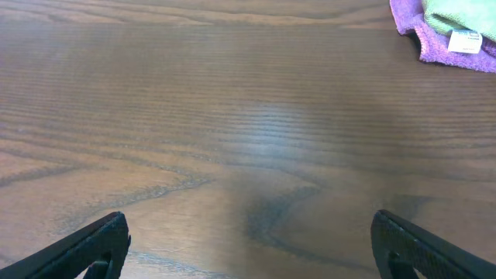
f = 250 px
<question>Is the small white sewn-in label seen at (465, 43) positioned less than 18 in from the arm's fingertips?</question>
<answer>yep</answer>
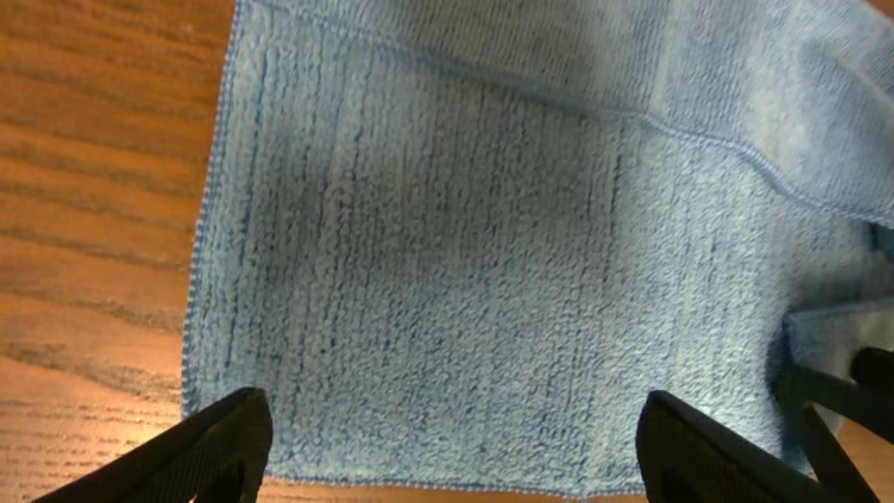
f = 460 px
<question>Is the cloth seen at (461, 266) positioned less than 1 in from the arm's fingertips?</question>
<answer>nope</answer>
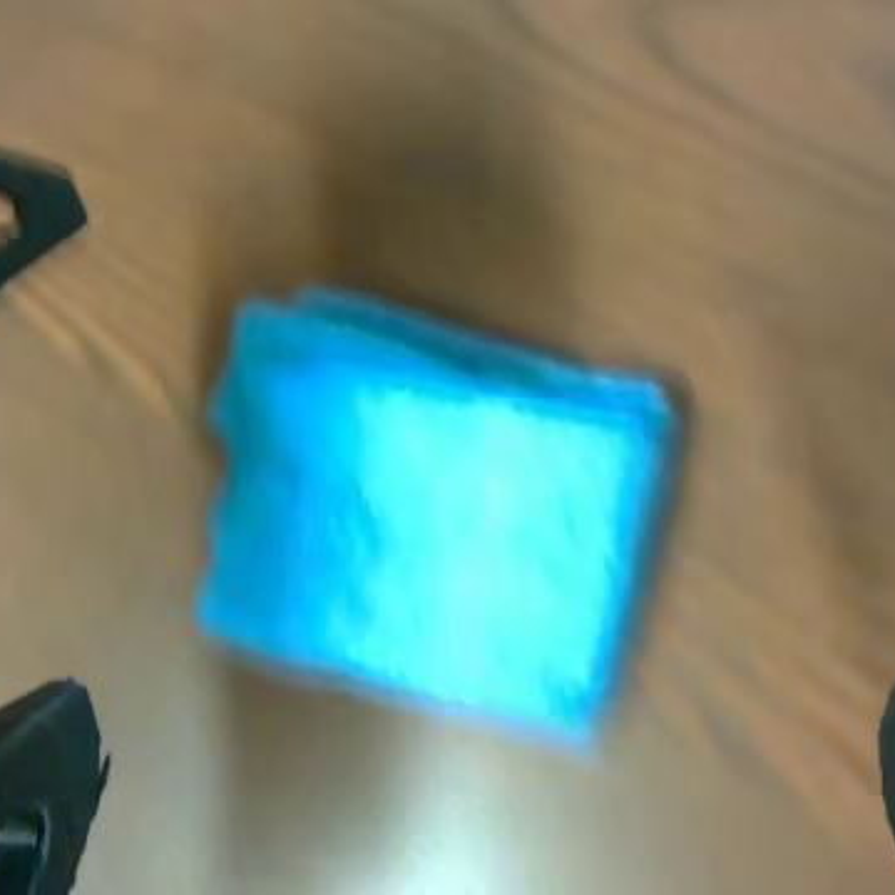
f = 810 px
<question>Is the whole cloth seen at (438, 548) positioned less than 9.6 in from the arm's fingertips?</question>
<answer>yep</answer>
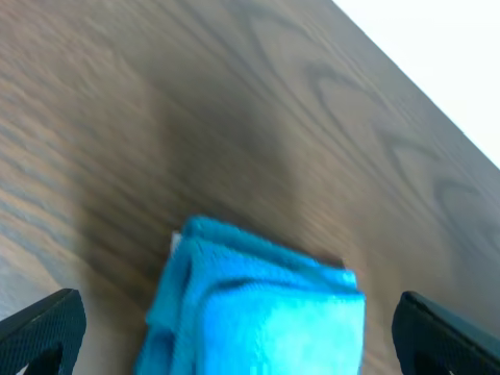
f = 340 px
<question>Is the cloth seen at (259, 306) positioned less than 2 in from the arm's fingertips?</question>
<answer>nope</answer>
